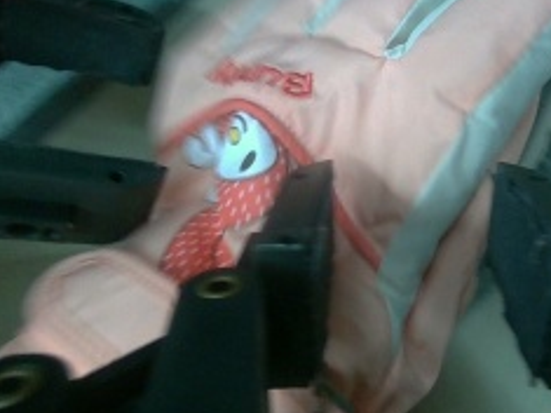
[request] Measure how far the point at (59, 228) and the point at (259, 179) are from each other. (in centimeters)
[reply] That's roughly 4.1 cm.
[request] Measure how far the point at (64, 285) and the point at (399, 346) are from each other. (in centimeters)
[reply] That's roughly 6.2 cm.
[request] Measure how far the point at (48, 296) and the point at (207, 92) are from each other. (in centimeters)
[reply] That's roughly 5.1 cm.
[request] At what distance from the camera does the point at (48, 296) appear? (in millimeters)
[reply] 100 mm from the camera.
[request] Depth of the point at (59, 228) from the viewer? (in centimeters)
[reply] Depth: 10.6 cm.
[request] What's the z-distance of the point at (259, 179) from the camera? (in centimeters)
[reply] That's 9.3 cm.
